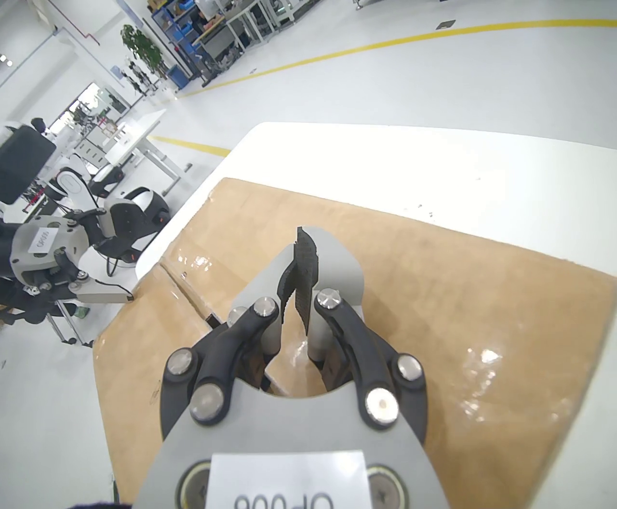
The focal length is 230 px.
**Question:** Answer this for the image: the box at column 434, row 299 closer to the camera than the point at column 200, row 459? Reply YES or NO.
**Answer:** NO

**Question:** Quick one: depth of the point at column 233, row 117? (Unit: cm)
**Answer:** 263.9cm

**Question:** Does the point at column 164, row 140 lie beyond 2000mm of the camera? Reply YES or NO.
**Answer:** YES

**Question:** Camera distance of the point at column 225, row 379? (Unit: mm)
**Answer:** 62mm

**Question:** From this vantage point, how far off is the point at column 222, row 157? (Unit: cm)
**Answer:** 220.9cm

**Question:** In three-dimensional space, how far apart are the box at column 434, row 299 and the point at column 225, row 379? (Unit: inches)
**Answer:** 3.5in

